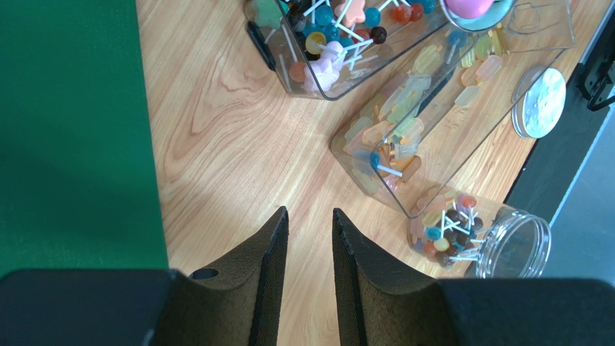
[request] Does the end effector need a leftward or rightward shift to align with the open round jar at x=505, y=249? Tell me briefly.
[reply] I'm going with right.
[request] With 0.03 m more along my pointing direction, would I still be short of the open round jar at x=505, y=249? Write 1 for yes and 0 for no.
[reply] 1
